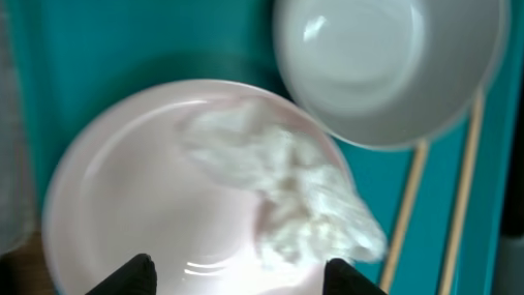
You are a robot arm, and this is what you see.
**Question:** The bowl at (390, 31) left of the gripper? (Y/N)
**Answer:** N

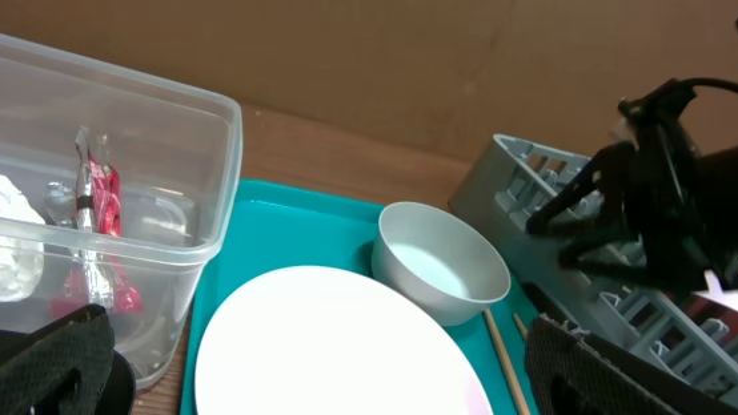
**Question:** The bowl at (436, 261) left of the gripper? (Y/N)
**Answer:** N

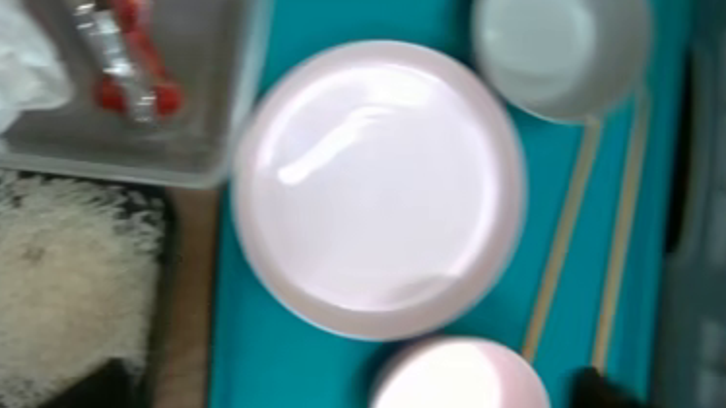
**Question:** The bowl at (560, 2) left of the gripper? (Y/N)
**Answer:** N

